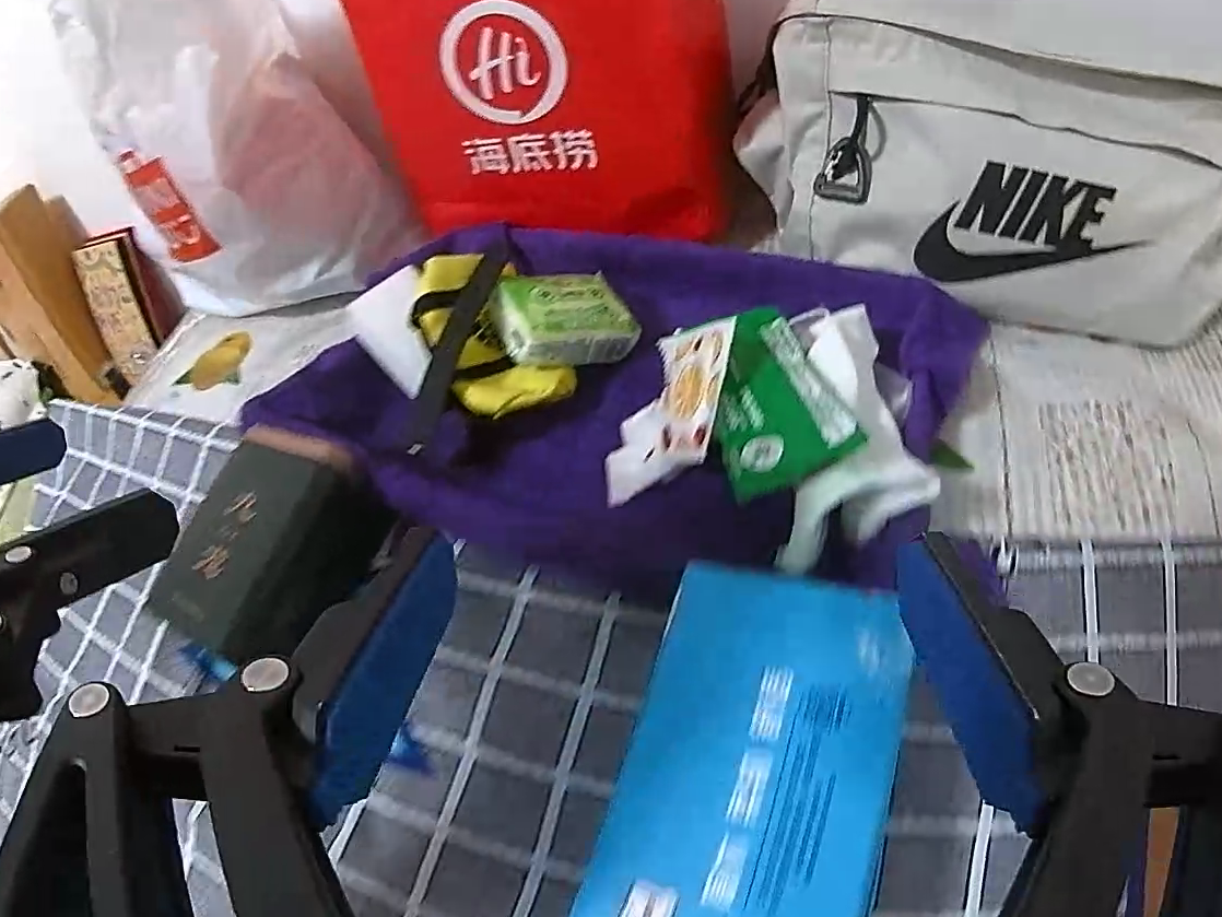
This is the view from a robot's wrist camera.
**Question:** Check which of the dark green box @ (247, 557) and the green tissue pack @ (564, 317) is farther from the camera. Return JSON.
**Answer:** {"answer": "green tissue pack"}

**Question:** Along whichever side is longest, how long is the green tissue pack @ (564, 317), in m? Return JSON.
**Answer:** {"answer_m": 0.082}

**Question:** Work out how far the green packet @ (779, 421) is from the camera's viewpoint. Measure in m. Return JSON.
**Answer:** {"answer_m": 0.278}

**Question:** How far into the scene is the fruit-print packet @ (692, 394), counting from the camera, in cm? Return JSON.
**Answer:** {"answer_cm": 31.1}

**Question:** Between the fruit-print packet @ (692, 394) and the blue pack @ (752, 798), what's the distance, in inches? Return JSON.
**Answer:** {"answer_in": 7.2}

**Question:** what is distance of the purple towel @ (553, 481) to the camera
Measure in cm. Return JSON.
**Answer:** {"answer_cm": 33.6}

